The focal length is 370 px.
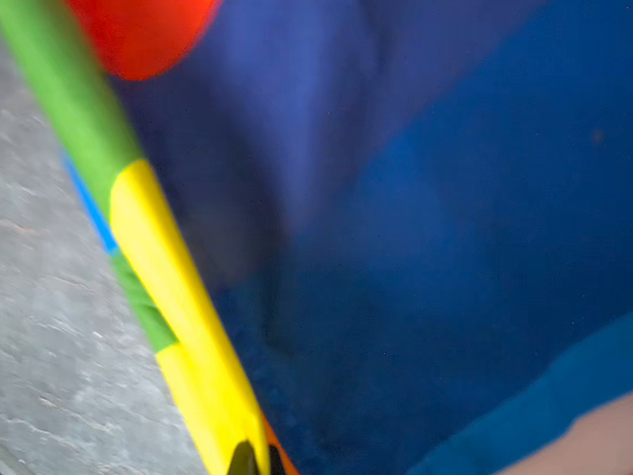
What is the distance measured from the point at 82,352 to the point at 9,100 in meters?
0.19

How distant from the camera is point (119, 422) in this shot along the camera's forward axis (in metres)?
0.24

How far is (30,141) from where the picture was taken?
251 millimetres

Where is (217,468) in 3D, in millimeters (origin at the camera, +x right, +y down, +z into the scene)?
(-27, 58, 96)

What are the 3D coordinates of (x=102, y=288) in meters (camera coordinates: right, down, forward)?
(-0.148, 0.033, 0.236)

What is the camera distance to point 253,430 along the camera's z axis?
85mm

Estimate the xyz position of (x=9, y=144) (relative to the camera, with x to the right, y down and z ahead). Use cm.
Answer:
(-23.9, -6.8, 25.9)

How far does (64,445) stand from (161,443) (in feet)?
0.33

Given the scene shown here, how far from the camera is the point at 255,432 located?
85 millimetres

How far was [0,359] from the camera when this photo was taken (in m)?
0.28

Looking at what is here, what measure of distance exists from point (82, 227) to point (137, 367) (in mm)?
98

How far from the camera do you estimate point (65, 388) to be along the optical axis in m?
0.25

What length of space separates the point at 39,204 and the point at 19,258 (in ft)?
0.16

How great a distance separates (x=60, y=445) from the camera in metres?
0.26

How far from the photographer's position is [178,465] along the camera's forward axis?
0.734ft

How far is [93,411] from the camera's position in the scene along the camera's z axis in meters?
0.24

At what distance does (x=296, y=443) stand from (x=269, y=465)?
0.329 ft
